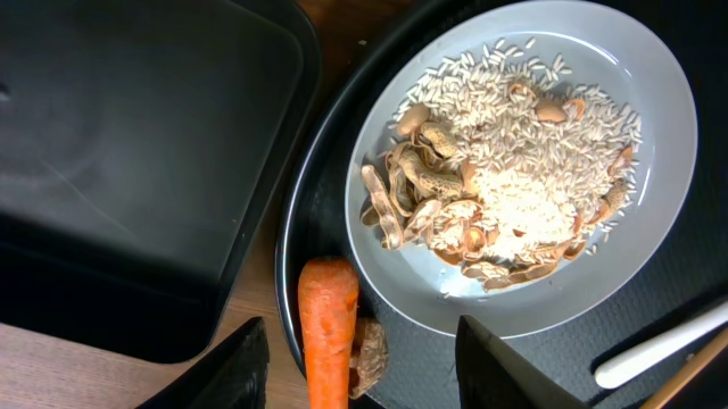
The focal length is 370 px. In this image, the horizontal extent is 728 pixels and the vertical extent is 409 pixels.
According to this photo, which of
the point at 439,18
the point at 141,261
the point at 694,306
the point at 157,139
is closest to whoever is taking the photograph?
the point at 439,18

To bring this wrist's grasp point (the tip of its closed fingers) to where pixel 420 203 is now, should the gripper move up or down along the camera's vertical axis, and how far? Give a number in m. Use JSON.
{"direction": "up", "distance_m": 0.034}

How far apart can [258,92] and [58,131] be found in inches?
4.05

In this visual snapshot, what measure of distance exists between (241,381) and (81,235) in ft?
0.611

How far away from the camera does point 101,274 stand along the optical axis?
0.215 meters

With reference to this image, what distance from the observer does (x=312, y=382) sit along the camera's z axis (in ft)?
0.688

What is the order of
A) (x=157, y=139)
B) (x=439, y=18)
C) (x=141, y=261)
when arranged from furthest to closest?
(x=141, y=261) → (x=157, y=139) → (x=439, y=18)

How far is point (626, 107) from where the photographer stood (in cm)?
19.7

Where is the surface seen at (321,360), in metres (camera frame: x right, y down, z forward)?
(-0.024, 0.086, 0.202)

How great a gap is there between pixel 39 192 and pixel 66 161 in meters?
0.025

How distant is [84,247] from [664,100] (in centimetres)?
32.3

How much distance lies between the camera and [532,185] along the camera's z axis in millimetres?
189

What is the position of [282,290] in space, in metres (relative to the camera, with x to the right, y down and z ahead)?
(-0.045, 0.047, 0.202)

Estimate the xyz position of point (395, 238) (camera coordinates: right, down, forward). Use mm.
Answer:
(16, 18, 200)

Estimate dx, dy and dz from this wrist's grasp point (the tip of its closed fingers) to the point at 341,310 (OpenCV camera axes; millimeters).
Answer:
(-11, 22, 100)

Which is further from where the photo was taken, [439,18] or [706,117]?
[706,117]

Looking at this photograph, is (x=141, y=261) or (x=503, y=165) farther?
(x=141, y=261)

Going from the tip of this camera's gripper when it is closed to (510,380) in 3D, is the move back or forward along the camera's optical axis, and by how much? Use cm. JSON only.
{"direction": "back", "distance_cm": 3.3}

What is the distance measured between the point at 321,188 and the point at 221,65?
78 mm

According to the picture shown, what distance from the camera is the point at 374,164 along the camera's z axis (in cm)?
19.3

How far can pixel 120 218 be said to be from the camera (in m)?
0.203

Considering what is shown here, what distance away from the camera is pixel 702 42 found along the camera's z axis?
193mm

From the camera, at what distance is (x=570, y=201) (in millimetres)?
199

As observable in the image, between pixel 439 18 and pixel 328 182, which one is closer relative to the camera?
pixel 439 18

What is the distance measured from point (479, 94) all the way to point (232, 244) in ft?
0.519

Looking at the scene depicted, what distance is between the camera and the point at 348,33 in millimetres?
181

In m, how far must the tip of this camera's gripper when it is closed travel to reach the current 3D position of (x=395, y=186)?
0.106
